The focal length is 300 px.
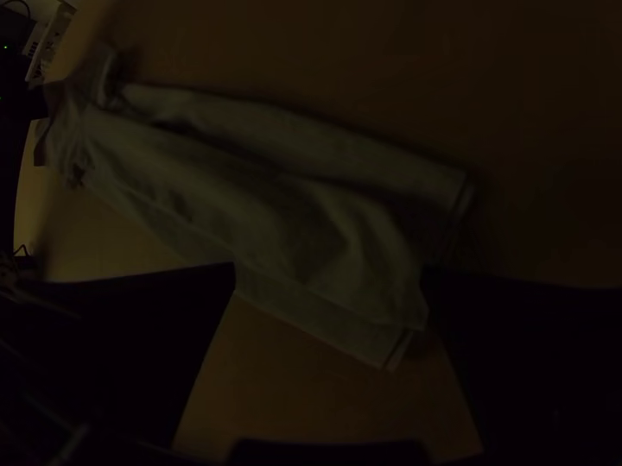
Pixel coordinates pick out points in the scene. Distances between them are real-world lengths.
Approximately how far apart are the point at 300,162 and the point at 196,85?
0.15 metres

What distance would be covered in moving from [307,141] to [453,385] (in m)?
0.22

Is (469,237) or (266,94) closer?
(469,237)

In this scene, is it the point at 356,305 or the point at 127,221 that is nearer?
the point at 356,305

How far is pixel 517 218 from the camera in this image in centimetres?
17.0

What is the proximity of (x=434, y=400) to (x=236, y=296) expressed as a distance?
0.18m

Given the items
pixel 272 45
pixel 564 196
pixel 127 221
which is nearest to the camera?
pixel 564 196

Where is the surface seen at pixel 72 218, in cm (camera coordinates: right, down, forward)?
(-36.0, -0.8, 34.2)

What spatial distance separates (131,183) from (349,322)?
0.24 m

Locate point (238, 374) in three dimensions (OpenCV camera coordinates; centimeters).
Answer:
(-6.8, 13.4, 24.9)

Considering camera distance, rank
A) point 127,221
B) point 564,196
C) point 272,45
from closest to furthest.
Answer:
point 564,196, point 272,45, point 127,221

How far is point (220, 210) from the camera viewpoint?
21.4 cm

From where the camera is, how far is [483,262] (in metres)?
0.18

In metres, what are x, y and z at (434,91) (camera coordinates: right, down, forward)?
(0.089, -0.101, 0.183)

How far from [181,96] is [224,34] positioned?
7.8cm

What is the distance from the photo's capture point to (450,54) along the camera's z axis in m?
0.18

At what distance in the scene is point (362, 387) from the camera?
212mm

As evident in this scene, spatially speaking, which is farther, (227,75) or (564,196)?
(227,75)

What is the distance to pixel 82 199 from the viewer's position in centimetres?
32.9

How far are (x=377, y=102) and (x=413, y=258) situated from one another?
116 millimetres

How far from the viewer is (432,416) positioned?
195 mm

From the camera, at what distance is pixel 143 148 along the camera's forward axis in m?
0.24

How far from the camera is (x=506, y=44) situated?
15.9 centimetres
